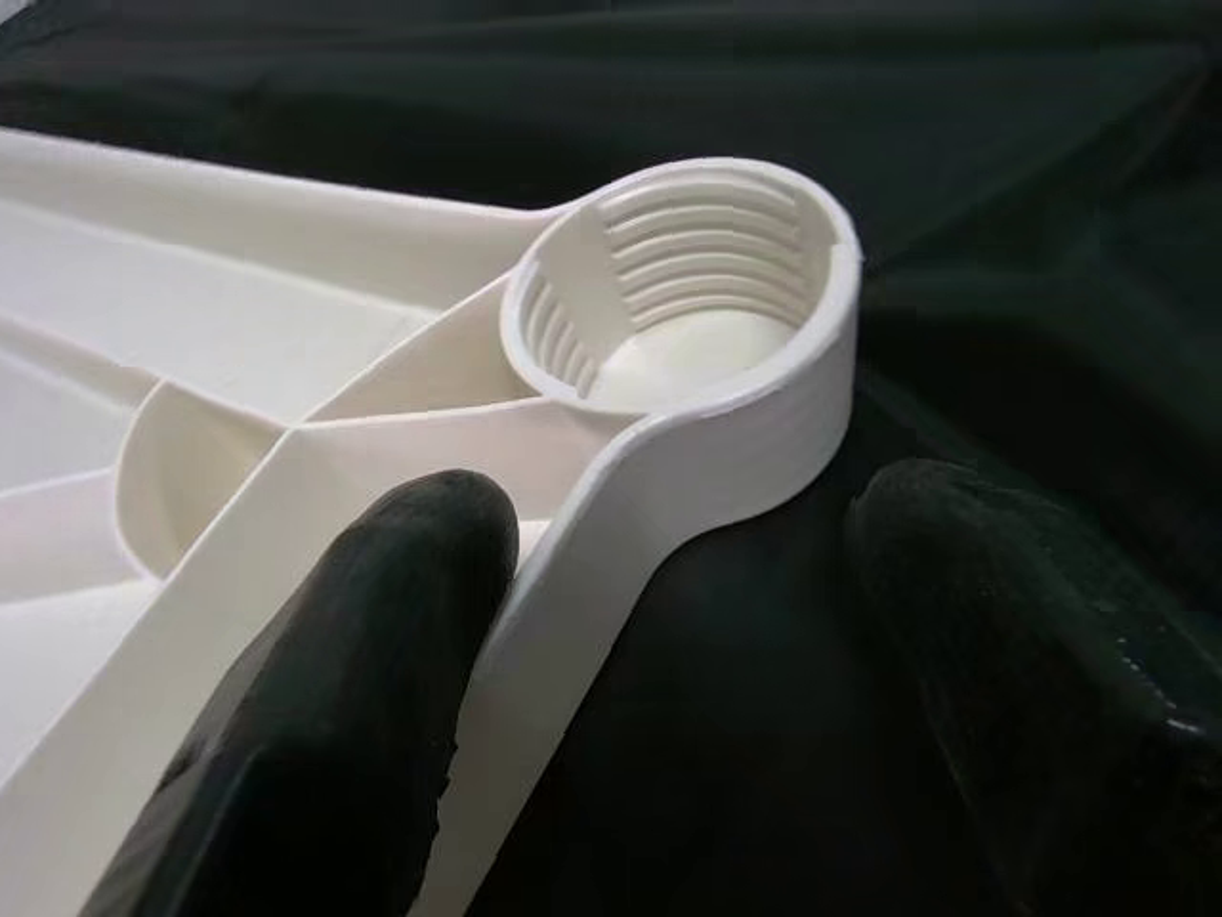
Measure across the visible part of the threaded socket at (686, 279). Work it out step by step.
True span: about 5.1 cm
Edges: (500, 325), (831, 245)
Span in the image = sqrt((831 - 500)^2 + (325 - 245)^2) = 341 px
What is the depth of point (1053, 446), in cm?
10.4
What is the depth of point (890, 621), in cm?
8.8
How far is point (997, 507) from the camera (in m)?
0.073
